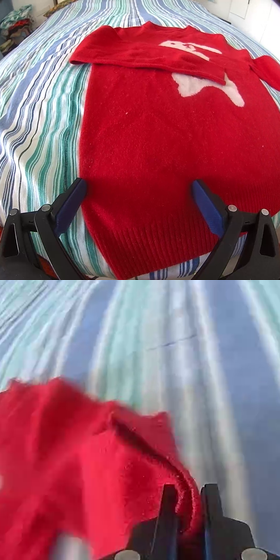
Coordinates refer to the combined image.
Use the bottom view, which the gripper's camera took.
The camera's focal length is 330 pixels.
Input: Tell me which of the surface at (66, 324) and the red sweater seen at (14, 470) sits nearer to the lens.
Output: The red sweater seen at (14, 470) is closer.
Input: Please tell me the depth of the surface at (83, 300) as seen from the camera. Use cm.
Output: I'd estimate 57.0cm.
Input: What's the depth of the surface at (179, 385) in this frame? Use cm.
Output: 32.7cm, roughly.
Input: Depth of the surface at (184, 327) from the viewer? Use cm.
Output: The depth is 38.5cm.
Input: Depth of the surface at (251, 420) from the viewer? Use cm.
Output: 26.4cm, roughly.
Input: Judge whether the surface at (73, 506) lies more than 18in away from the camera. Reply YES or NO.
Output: NO.
